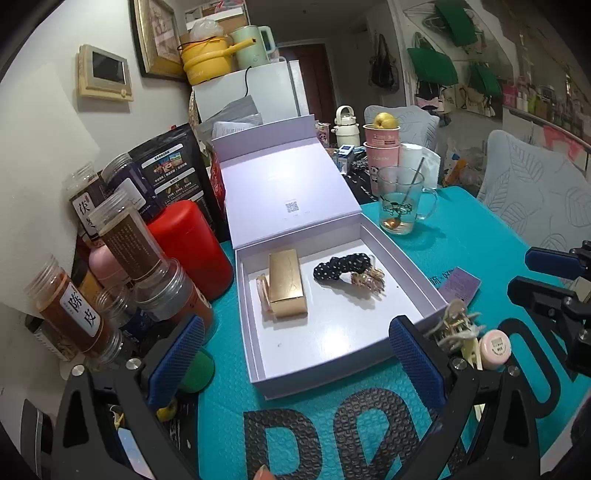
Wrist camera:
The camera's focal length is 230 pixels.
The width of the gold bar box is 4 cm.
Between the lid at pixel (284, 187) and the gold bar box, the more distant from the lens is the lid.
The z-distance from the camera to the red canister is 28 cm.
